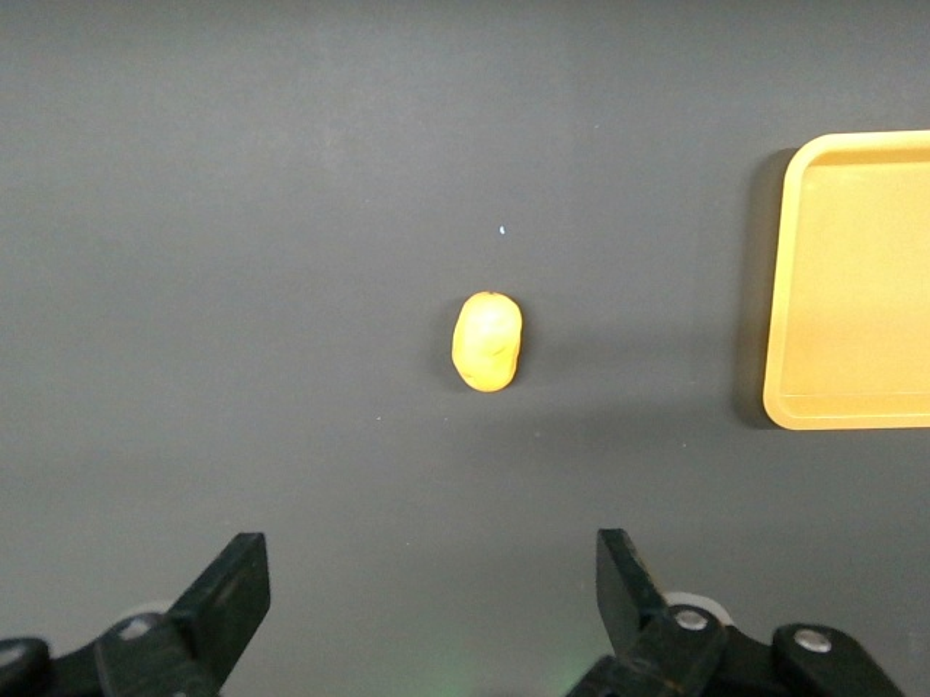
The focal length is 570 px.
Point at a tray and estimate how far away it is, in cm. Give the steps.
Pixel: (847, 366)
Opposite edges: (846, 134), (846, 427)
Apparent size = 427 - 134 = 293 px
Physical size: about 26.6 cm
Depth = focal length * physical size / apparent size = 570 * 26.6 / 293 = 51.7 cm
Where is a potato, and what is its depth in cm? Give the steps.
Pixel: (486, 337)
Opposite edges: (480, 389), (492, 293)
Apparent size = sqrt((492 - 480)^2 + (389 - 293)^2) = 97 px
Physical size: about 8.8 cm
Depth = focal length * physical size / apparent size = 570 * 8.8 / 97 = 51.7 cm
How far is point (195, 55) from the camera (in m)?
0.49
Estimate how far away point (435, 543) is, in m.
0.60
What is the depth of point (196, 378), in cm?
56.3
